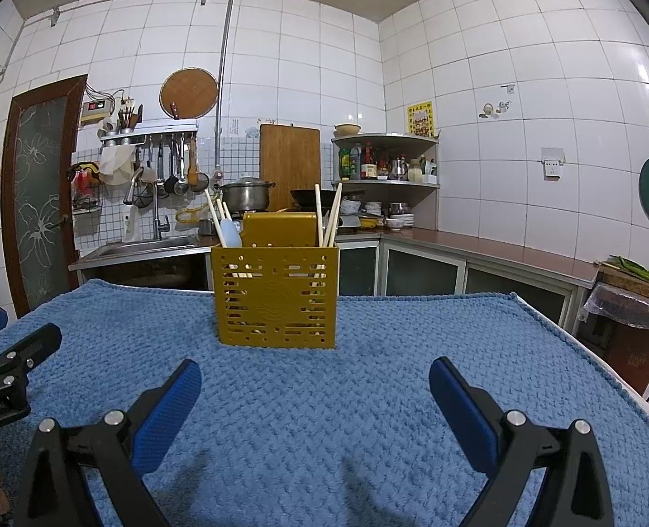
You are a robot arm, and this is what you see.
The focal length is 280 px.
Q: How far does the camera sit from point 396,304?
A: 48.7 cm
Q: How far does the camera sit from point 107,377?
A: 22.8 cm
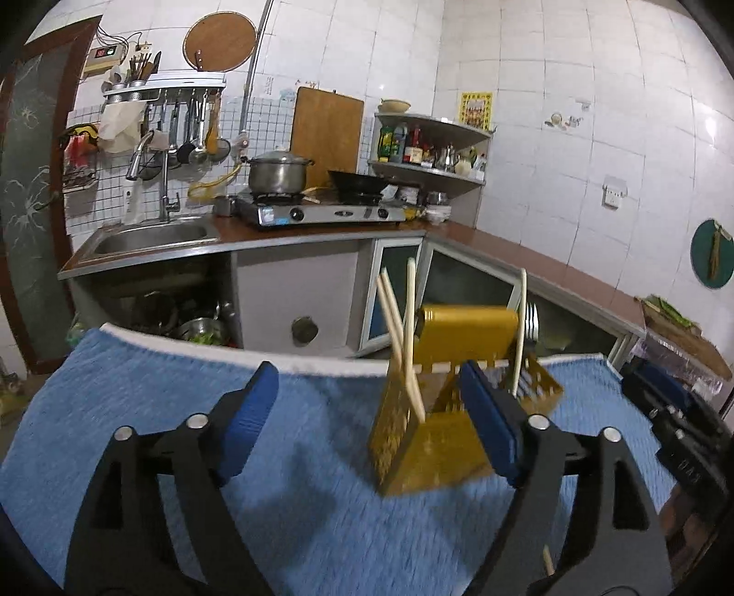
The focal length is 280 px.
Q: How far does the camera sit from point 435,461?
A: 19.4 cm
Q: How far does the camera sit from point 420,348?
A: 23.1 cm
